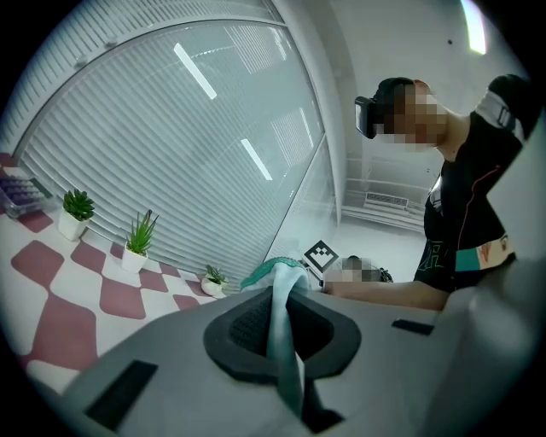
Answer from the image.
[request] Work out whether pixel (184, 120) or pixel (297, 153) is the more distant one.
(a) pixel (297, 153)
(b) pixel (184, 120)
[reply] (a)
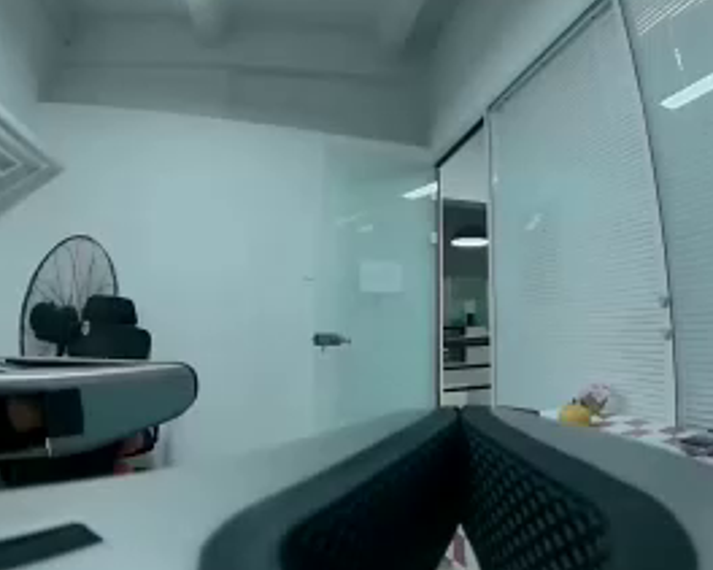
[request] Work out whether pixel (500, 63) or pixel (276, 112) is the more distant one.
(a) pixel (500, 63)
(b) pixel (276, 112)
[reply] (b)
